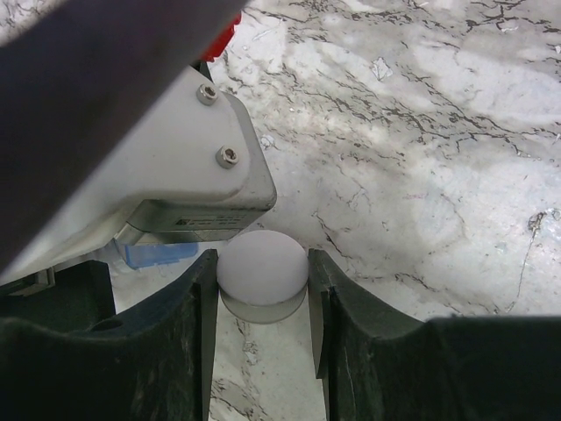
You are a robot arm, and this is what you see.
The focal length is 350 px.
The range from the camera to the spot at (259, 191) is 0.09 meters.
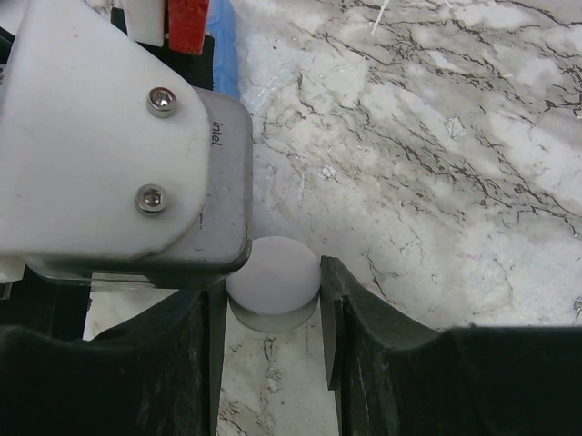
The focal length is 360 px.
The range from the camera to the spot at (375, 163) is 0.19 meters.
